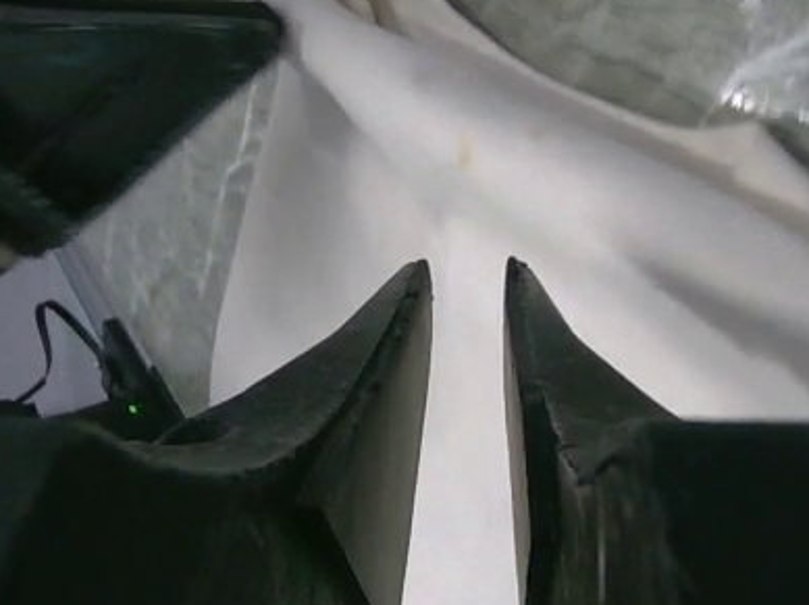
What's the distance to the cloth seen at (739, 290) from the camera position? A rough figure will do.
Around 169 mm
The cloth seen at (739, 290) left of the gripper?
Nope
